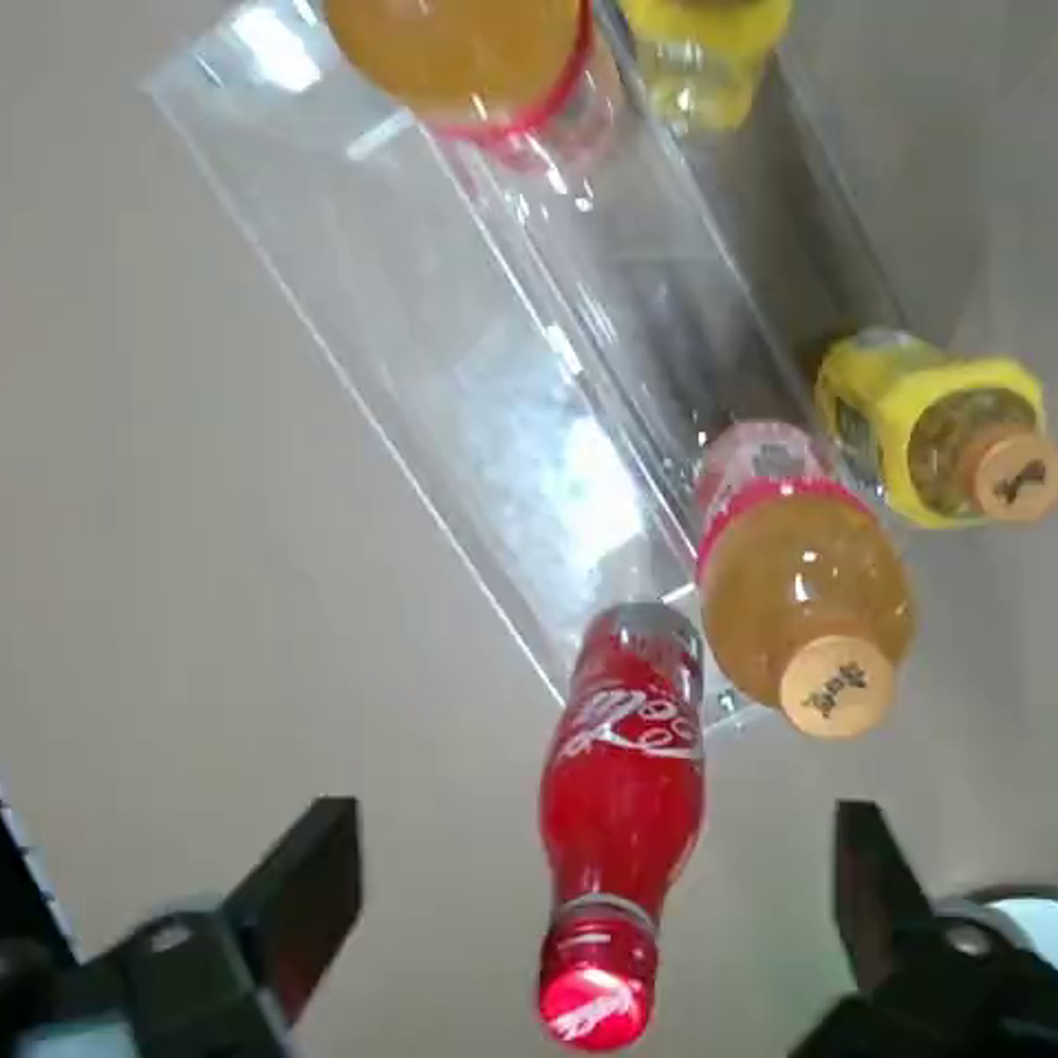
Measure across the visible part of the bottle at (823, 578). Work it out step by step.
Real size ~ 6.3 cm
Edges: (697, 578), (904, 578)
Apparent size = 904 - 697 = 207 px
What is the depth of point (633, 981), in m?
0.193
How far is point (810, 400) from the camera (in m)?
0.482
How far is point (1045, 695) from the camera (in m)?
0.531
